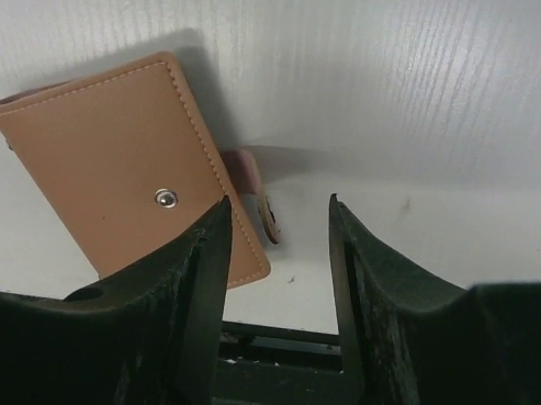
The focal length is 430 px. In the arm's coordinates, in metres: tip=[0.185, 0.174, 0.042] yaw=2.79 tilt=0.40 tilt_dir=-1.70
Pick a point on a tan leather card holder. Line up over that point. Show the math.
Tan leather card holder: pixel (114, 136)
Where the gripper would land: (289, 167)
Gap right in the image ≈ -0.061 m
Gap up in the image ≈ 0.020 m
Image right, in the arm's axes = (cos(yaw), sin(yaw)) = (cos(2.79), sin(2.79)) = (-0.939, 0.344)
Image up, in the arm's axes = (-sin(yaw), cos(yaw)) = (-0.344, -0.939)
Move = gap right × image right + gap up × image up = -0.061 × (-0.939, 0.344) + 0.020 × (-0.344, -0.939) = (0.050, -0.040) m
Target = tip + move = (0.185, 0.174) + (0.050, -0.040) = (0.235, 0.134) m
Distance to move = √(0.050² + (-0.040)²) = 0.064 m
Lined up before moving (within 0.02 m)? 0.064 ≥ 0.02, so no
